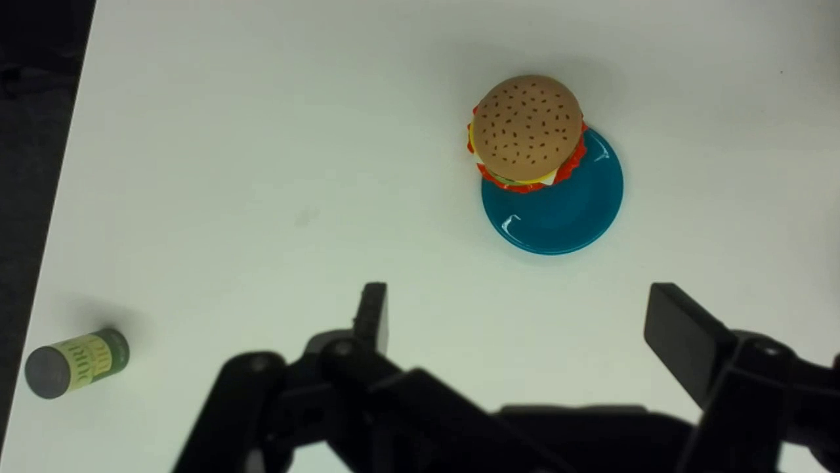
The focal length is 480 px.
**nearer the camera? the toy burger or the small green jar**
toy burger

**The teal plate at (564, 217) from the toy burger at (528, 128), distance, in centimeters?**
9.1

**What's the actual width across the small green jar, in centimeters?**
4.2

**Please report the distance between the lens and the teal plate. In centimeters, please.**
35.4

